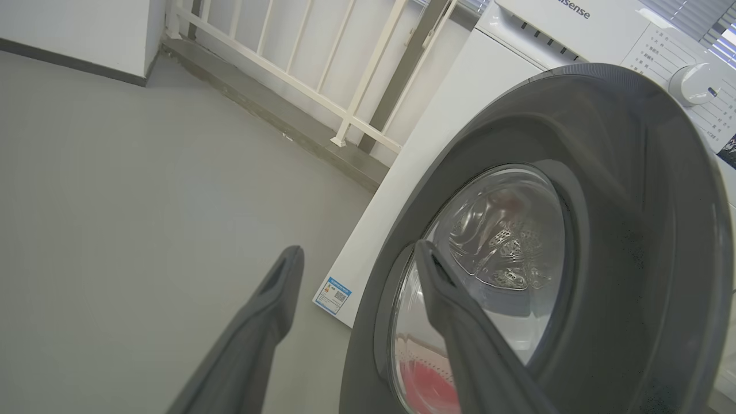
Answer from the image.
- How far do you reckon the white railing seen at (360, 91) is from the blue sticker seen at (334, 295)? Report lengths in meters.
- roughly 0.809 m
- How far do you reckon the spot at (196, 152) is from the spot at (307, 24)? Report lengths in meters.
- roughly 0.669 m
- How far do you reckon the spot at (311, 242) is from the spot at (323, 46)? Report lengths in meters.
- roughly 0.808 m
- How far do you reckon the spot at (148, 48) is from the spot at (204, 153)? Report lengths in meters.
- roughly 0.514 m
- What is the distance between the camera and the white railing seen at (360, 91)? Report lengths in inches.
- roughly 44.4 in
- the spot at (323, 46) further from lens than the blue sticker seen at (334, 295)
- yes
